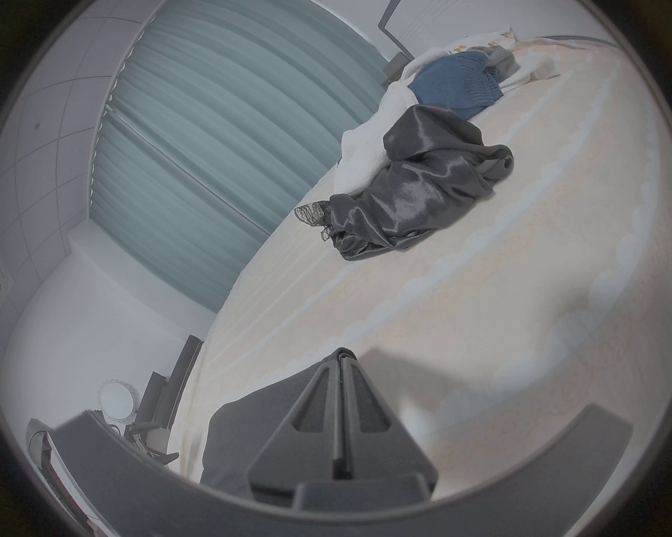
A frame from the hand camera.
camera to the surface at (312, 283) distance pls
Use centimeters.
24.8 centimeters
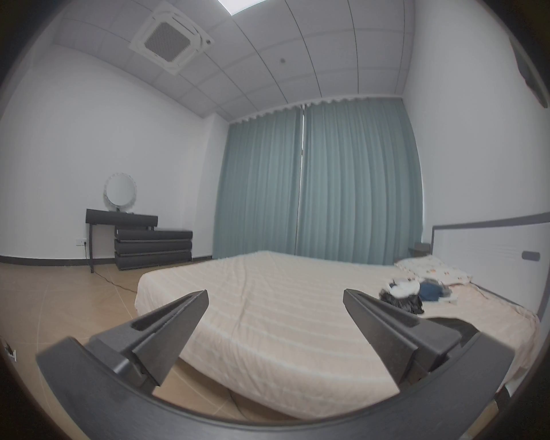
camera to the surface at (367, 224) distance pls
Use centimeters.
169.1 centimeters
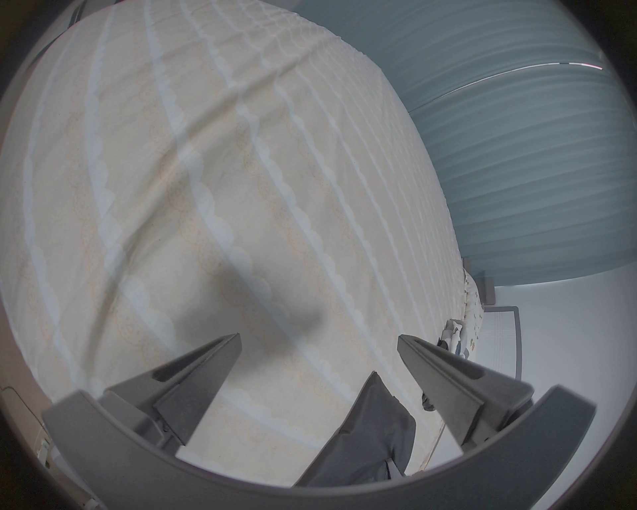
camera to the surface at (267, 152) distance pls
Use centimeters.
15.6 centimeters
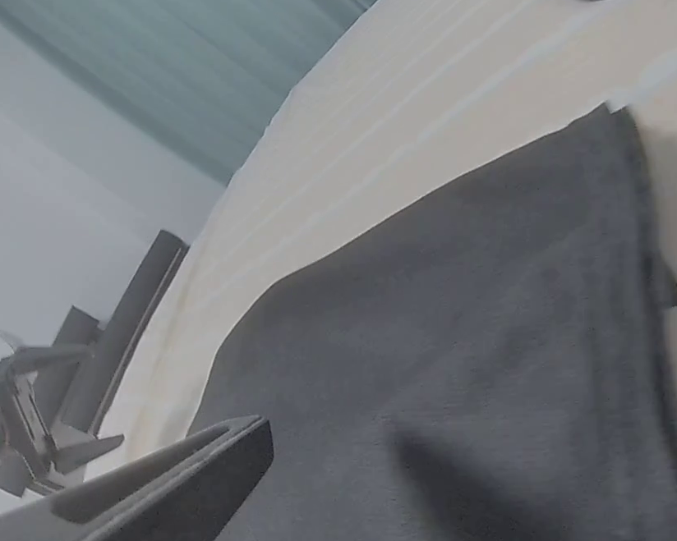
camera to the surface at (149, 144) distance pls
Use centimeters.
256.5 centimeters
